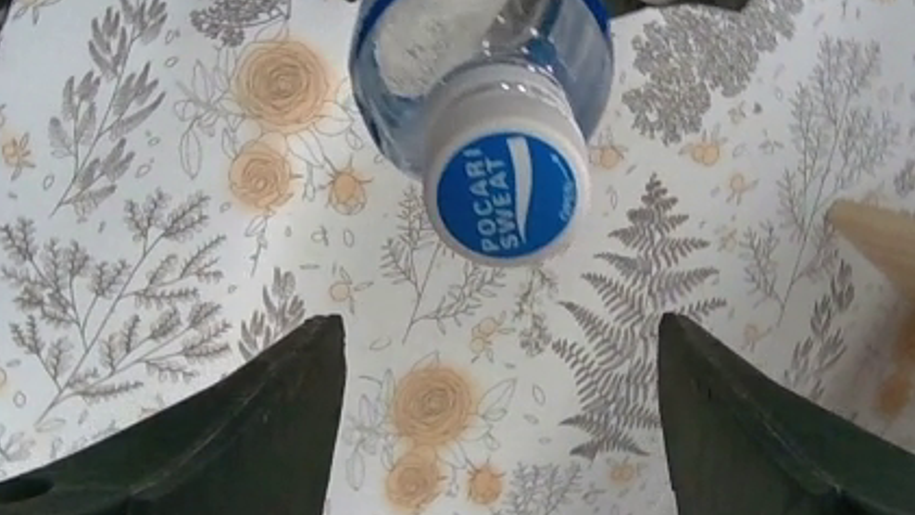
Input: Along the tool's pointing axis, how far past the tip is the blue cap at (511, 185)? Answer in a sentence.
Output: Moving straight along its axis, the tool tip reaches the level of the blue cap at (511, 185) after 0.8 in.
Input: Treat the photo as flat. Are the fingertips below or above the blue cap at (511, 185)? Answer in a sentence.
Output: The fingertips appear below the blue cap at (511, 185) in the photo.
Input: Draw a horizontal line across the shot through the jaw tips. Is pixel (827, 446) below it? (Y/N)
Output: Y.
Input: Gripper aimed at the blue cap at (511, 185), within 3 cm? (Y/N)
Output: Y.
